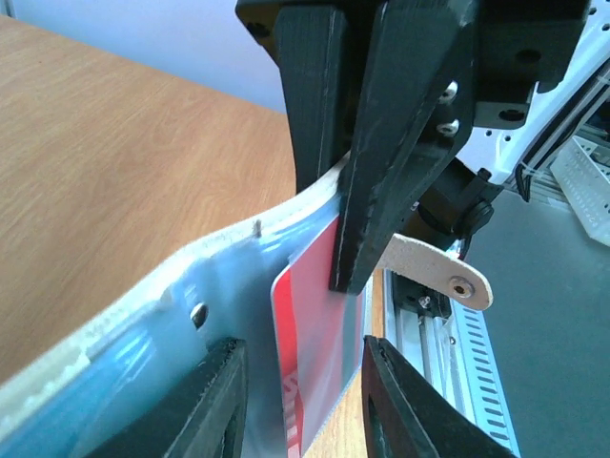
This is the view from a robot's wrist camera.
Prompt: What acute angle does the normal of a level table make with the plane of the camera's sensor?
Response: 42 deg.

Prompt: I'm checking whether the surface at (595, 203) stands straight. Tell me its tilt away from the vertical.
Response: 1 deg.

